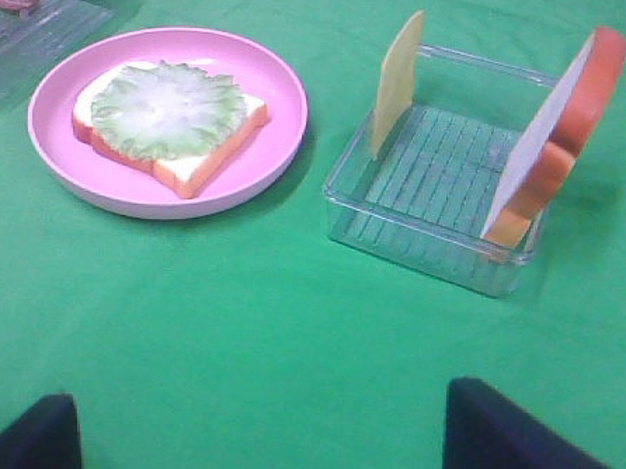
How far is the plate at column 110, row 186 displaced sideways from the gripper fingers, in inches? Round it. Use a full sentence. Centering the tool tip on the plate at column 110, row 186 calls for a sideways translation of 4 inches left.
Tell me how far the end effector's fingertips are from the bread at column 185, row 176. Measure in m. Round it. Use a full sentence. The distance from the fingertips to the bread at column 185, row 176 is 0.37 meters.
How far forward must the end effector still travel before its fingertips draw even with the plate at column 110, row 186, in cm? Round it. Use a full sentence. The fingertips would draw even with the plate at column 110, row 186 after a forward move of 38 centimeters.
